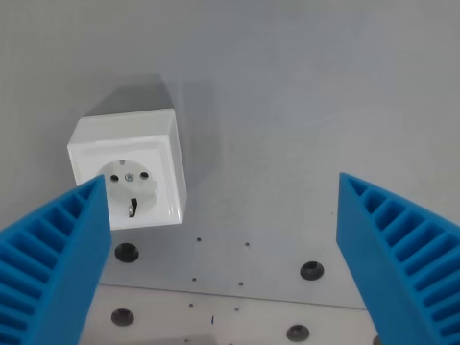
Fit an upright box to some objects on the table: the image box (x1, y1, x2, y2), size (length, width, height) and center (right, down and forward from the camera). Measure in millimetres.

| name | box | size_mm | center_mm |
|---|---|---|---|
| white power socket | [67, 109, 186, 230] | [63, 61, 50] | [-62, -4, 371] |

